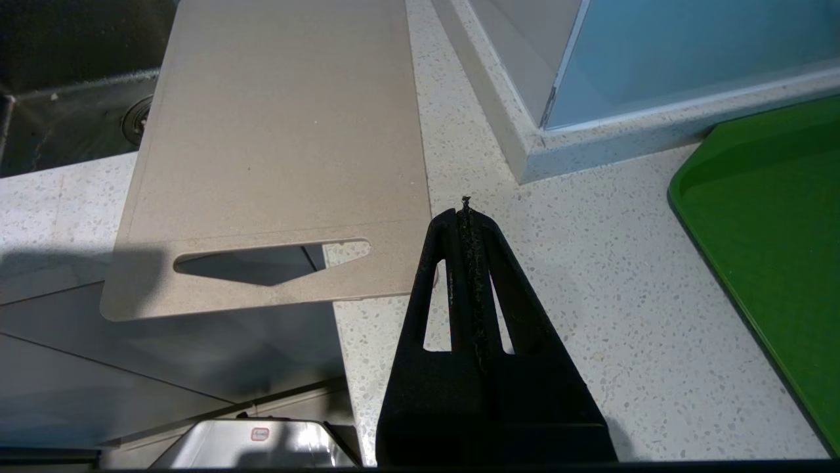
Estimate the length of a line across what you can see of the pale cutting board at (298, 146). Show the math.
Physical size ≈ 24.6 cm
Opposite edges: (137, 161), (420, 135)
Apparent size = sqrt((420 - 137)^2 + (161 - 135)^2) = 284 px
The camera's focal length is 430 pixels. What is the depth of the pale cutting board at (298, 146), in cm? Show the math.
Depth = focal length * physical size / apparent size = 430 * 24.6 / 284 = 37.2 cm
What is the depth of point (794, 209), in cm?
33.6
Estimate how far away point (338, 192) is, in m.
0.35
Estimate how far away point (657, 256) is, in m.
0.32
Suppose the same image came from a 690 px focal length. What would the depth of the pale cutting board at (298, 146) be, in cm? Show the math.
Depth = focal length * physical size / apparent size = 690 * 24.6 / 284 = 59.8 cm
